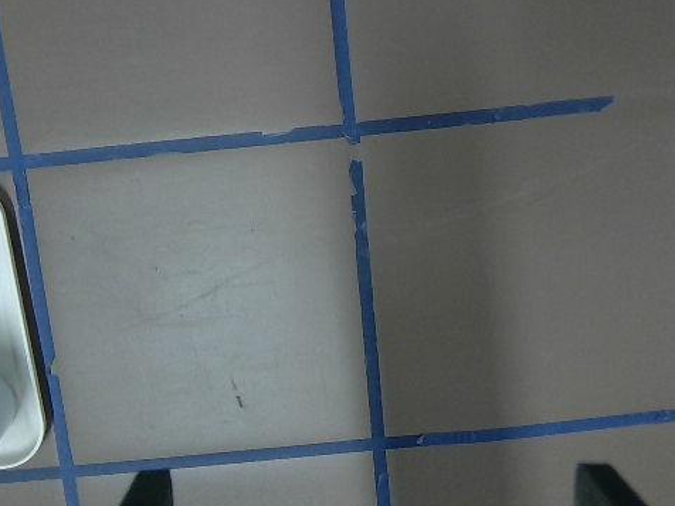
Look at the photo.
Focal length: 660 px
depth from camera for the spot at (277, 48)
Report lengths in centimetres. Just the number. Answer: 45.6
Is it more than 90 centimetres from the camera to the spot at (37, 231)? Answer: No.
Tell me if the spot at (518, 328) is nearer to the camera than 40 centimetres. Answer: No.
